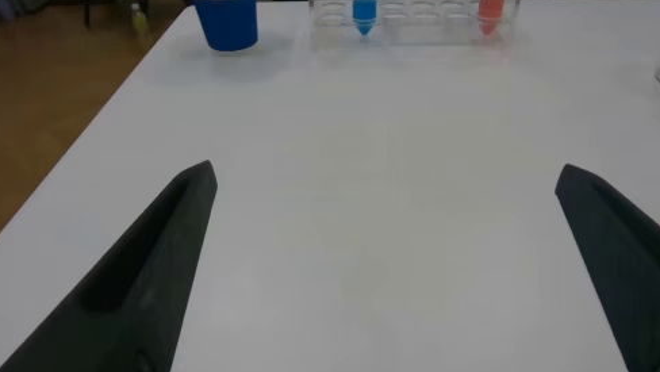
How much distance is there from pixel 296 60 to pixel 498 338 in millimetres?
370

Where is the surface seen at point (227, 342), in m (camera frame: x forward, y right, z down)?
(0.243, -0.056, 0.087)

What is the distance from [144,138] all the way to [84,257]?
0.437 ft

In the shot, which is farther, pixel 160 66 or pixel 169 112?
pixel 160 66

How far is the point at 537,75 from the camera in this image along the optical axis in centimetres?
45.4

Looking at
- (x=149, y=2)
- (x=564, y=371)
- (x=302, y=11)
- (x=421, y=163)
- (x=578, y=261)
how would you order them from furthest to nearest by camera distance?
(x=149, y=2), (x=302, y=11), (x=421, y=163), (x=578, y=261), (x=564, y=371)

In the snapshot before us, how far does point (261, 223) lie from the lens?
12.18 inches

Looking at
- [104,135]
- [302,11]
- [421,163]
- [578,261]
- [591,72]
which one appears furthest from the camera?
[302,11]

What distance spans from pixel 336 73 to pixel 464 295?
0.293 metres

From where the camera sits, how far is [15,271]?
289mm

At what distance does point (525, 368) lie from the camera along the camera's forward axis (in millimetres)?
221

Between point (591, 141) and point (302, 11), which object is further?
point (302, 11)

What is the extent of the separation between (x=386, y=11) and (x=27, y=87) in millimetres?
2060

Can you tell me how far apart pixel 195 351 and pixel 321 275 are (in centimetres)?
8.3

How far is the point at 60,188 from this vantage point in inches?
13.70

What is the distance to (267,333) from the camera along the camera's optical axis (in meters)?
0.246

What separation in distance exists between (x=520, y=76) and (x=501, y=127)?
0.342ft

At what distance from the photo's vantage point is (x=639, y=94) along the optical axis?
420mm

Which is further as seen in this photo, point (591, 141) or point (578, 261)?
point (591, 141)

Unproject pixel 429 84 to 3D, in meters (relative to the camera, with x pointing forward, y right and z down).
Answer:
(0.447, 0.103, -0.104)

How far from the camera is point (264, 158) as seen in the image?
0.365 meters

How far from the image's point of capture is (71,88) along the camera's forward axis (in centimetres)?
200.4

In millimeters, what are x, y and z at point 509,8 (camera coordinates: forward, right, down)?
(559, 234, -231)
